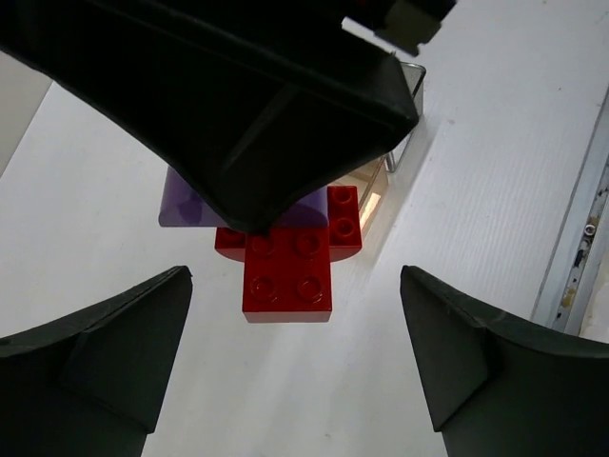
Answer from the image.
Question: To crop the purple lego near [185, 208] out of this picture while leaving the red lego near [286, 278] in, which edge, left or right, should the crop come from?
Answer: Left.

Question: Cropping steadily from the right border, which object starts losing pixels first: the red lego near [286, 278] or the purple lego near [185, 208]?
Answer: The red lego.

